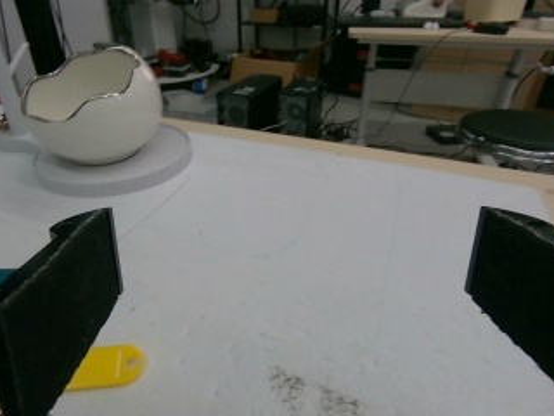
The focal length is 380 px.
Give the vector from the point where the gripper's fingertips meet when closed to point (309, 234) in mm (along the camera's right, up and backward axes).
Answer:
(24, -15, -195)

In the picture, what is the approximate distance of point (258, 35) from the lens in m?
3.083

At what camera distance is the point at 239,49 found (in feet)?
10.232

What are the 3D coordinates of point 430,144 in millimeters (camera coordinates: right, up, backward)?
(811, 337, -2053)

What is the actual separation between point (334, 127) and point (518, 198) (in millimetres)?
1833

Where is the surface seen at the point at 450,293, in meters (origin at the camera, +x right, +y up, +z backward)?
(0.114, -0.057, -0.256)

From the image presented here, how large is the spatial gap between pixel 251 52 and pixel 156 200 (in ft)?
8.552

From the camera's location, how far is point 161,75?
2700 mm

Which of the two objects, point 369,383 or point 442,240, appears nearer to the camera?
point 369,383

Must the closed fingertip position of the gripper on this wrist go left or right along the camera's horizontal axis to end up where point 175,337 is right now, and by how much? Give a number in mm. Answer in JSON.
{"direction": "left", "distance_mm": 62}

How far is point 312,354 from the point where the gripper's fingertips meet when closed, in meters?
0.127

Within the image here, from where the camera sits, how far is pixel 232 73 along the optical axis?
2554 mm

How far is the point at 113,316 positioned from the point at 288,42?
3145 mm

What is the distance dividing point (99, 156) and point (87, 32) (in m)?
1.827

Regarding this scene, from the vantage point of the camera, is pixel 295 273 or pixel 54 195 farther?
pixel 54 195

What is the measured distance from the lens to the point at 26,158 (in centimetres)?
41.5

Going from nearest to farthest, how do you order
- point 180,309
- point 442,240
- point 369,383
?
point 369,383 → point 180,309 → point 442,240

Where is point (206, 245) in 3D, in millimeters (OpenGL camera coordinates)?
(-55, -29, -292)

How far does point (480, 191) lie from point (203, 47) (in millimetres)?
3113

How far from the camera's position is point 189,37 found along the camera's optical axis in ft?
10.438

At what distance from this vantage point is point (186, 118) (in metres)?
2.401

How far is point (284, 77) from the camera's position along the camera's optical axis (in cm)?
240.4

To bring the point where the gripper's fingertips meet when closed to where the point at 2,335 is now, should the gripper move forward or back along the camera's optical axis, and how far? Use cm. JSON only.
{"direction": "back", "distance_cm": 6.2}

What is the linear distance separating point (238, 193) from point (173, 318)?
155 mm

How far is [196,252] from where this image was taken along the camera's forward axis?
284 mm

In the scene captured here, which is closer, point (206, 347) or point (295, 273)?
point (206, 347)

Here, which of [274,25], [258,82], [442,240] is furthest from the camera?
[274,25]
